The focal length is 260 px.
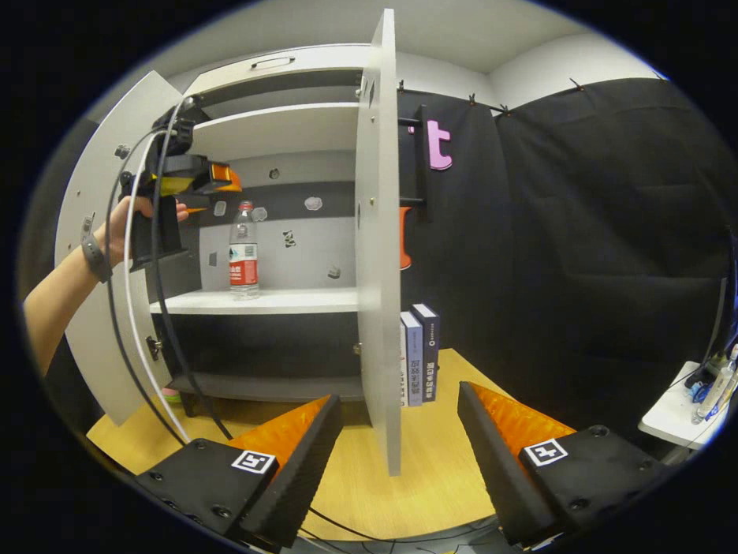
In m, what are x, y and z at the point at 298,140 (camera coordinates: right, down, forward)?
(-0.193, -0.407, 0.553)

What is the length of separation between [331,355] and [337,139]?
66.1 centimetres

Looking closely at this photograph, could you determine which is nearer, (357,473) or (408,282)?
(357,473)

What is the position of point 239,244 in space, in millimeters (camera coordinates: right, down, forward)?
(-273, -79, 474)

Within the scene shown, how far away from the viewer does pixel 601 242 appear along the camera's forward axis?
572mm

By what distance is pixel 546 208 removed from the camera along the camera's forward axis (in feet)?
2.474

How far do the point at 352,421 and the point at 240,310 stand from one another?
39.6cm

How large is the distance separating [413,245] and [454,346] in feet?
1.620

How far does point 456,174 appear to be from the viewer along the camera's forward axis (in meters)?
0.858

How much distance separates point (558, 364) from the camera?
2.345 feet

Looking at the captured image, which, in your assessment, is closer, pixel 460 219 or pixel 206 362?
pixel 206 362

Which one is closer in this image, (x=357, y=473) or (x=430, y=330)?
(x=357, y=473)

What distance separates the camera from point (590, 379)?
22.81 inches

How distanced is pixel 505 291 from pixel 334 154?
2.799 feet

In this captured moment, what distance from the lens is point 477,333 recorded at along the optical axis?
0.934m

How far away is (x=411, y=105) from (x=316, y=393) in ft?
3.919

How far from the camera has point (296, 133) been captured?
20.24 inches

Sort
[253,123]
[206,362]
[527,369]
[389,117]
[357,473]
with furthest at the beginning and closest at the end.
[527,369], [206,362], [253,123], [357,473], [389,117]

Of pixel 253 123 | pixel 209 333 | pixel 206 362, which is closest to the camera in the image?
pixel 253 123

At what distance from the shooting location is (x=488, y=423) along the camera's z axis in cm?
8.6

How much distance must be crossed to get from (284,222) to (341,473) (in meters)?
0.710

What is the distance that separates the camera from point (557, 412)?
67.1 cm

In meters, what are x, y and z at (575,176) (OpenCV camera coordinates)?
(0.742, -0.437, 0.619)
